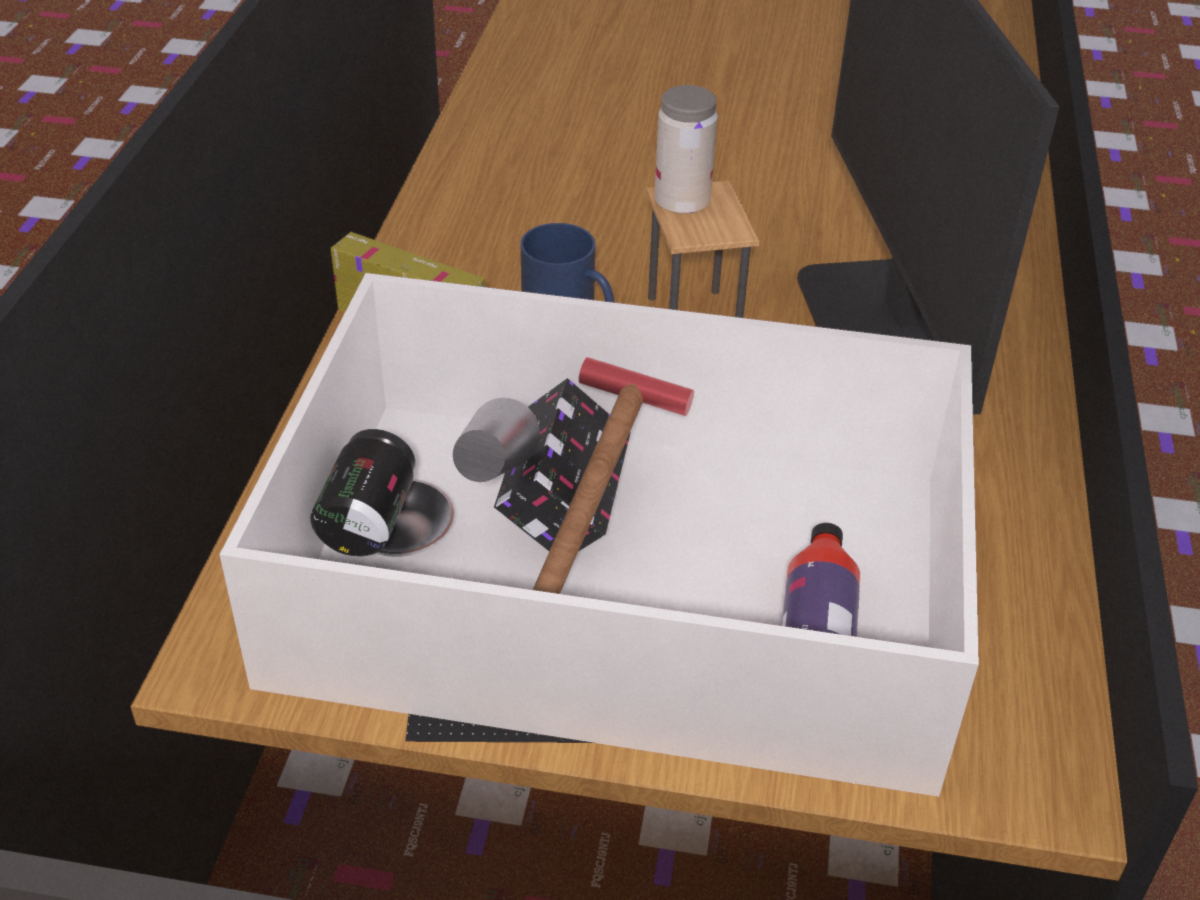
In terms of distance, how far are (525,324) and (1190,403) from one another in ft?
6.807

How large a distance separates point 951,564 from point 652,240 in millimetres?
592

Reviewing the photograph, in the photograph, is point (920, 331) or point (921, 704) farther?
point (920, 331)

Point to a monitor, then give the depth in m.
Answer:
(935, 175), 1.486 m

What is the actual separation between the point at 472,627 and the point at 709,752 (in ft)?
0.758

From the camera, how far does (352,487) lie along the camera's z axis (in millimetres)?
1320

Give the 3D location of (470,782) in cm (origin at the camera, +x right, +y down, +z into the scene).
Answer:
(-20.7, 53.1, 231.0)

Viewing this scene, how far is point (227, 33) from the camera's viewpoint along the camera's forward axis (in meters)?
1.858

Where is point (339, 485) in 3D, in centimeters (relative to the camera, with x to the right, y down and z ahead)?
(-23.8, 3.2, 132.4)

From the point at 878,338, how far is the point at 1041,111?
10.45 inches

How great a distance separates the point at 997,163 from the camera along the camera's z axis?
132.8cm

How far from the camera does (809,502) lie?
57.53 inches

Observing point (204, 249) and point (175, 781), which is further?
point (175, 781)

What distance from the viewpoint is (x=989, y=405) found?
1585 mm

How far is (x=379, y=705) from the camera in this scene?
4.127ft

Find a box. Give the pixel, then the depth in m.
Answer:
(558, 467), 1.356 m

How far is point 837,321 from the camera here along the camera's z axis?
1678 millimetres

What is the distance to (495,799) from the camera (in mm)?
2287
